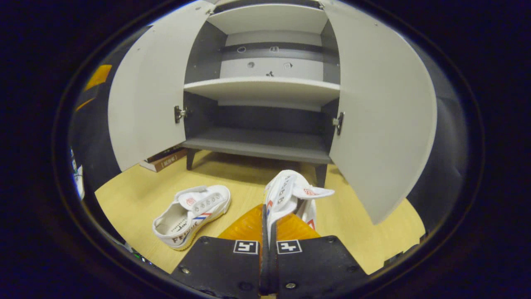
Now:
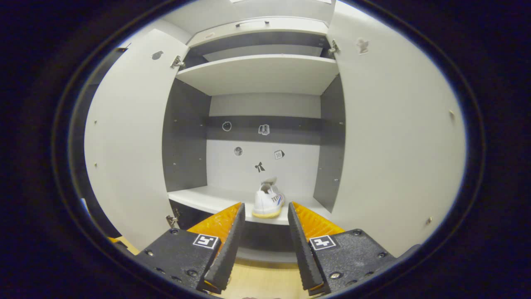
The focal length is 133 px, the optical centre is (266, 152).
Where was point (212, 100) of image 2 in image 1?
[228, 37]
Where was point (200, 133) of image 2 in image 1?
[218, 56]
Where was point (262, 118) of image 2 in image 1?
[273, 44]
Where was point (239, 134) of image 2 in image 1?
[252, 53]
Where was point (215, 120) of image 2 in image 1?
[231, 47]
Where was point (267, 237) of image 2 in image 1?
[279, 136]
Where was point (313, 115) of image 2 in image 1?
[316, 44]
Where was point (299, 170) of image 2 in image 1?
[306, 80]
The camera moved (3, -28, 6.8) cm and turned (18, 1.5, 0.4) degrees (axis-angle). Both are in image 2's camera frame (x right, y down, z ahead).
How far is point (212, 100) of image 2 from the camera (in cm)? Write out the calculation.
Match in image 1: (228, 37)
Lens distortion: too large to triangulate
Depth ≈ 54.5 cm
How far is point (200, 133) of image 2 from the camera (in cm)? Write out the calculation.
Match in image 1: (218, 56)
Lens distortion: too large to triangulate
Depth ≈ 51.2 cm
